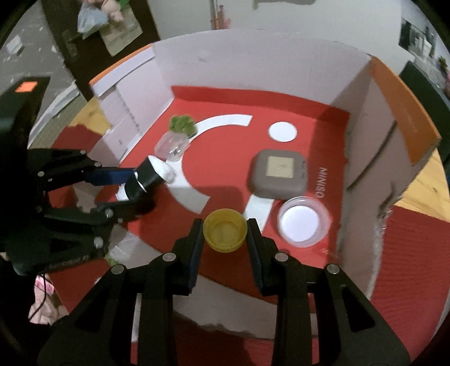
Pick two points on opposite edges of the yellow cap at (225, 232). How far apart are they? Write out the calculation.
True span ≈ 3.0 cm
Edges: (225, 208), (225, 253)
Span in the image = 253 - 208 = 45 px
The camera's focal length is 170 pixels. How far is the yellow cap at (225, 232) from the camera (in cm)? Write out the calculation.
Distance from the camera = focal length × true span / span in the image = 170 × 3.0 / 45 = 11.3 cm
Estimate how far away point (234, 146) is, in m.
0.185
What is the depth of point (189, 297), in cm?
11.1
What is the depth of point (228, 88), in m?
0.205
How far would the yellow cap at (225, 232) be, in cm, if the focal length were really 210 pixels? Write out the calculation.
Distance from the camera = focal length × true span / span in the image = 210 × 3.0 / 45 = 14.0 cm
